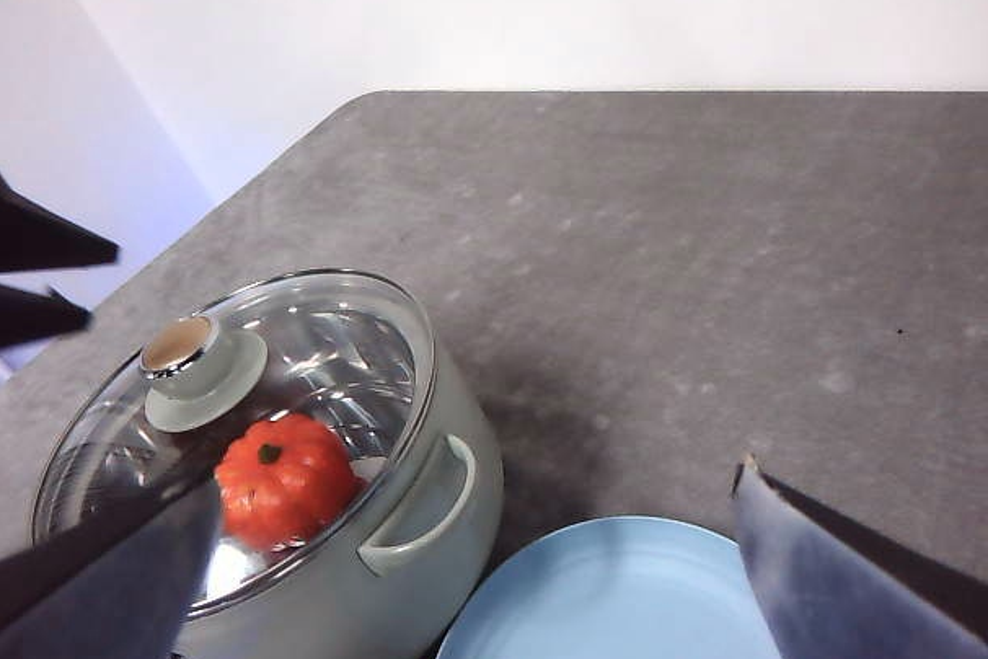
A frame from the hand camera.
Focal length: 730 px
> Shift the hand to face the plate located at <630, 638>: how much over and up or down?
A) left 0.08 metres, down 0.21 metres
B) left 0.08 metres, up 0.21 metres
C) right 0.08 metres, down 0.21 metres
D) right 0.08 metres, up 0.21 metres
C) right 0.08 metres, down 0.21 metres
> How should I move, left or right, to get my gripper in line with the pumpkin located at <282, 480>?
A) left
B) right
A) left
> Would a 0.08 metres advance of the TCP along its approach vector fall short of the plate located at <630, 638>?
A) No
B) Yes
B) Yes
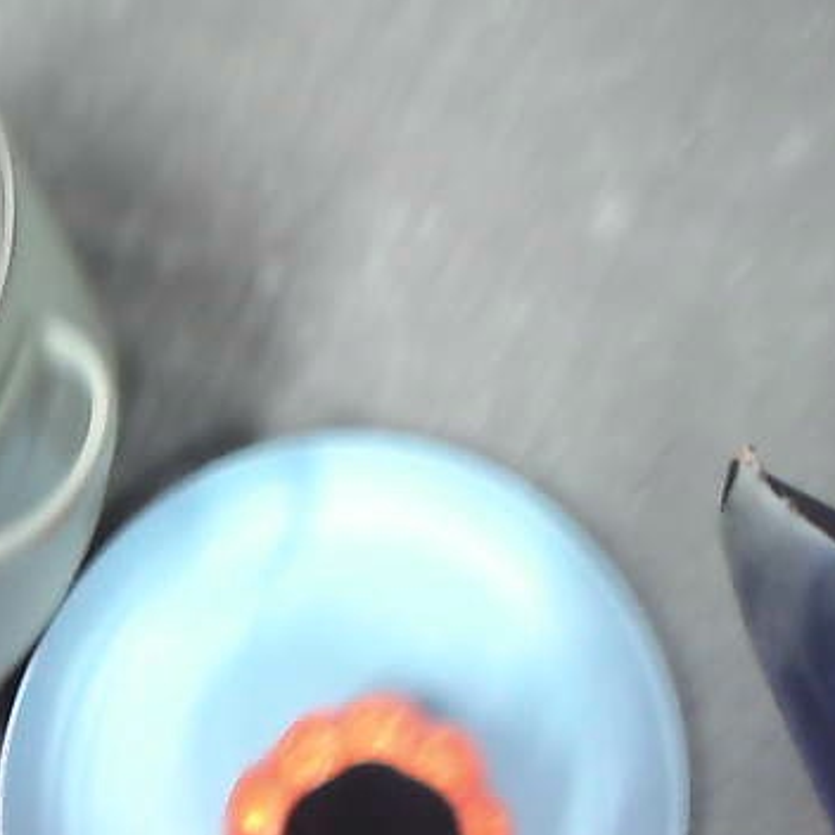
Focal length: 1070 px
> Shift the hand to face the blue plate located at <335, 591>: how much over and up or down?
A) left 0.01 metres, down 0.16 metres
B) left 0.01 metres, up 0.16 metres
A) left 0.01 metres, down 0.16 metres
> Would a 0.4 metres advance of the TCP along its approach vector fall short of the blue plate located at <335, 591>?
A) Yes
B) No
B) No
